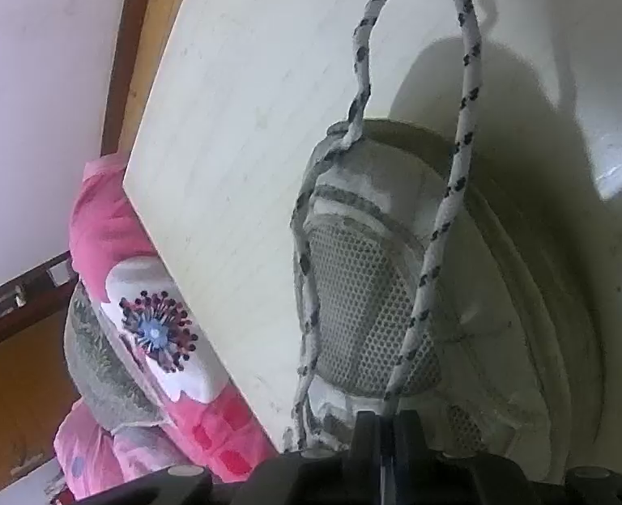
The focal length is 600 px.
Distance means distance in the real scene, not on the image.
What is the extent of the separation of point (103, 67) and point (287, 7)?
1.708 metres

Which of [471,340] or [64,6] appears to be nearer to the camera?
[471,340]

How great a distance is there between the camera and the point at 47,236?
2516 mm

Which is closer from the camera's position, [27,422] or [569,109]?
[569,109]

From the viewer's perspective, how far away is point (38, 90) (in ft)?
5.378

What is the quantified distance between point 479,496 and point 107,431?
1441 millimetres

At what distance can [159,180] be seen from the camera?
0.405 metres

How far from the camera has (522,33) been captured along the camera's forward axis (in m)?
0.155

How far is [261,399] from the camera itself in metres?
0.430

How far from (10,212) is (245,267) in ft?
6.911

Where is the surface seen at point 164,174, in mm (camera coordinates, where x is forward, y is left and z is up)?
(398, 99, 53)

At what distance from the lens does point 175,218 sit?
410 millimetres

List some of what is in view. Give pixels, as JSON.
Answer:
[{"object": "white mesh shoe", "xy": [372, 303]}, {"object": "speckled white lace", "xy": [462, 142]}]

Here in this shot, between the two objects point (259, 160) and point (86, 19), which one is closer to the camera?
point (259, 160)

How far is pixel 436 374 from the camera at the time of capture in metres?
0.144

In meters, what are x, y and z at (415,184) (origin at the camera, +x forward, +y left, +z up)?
(0.148, -0.026, 0.017)

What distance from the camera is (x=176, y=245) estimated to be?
42.8cm

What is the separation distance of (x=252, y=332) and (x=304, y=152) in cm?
16.1
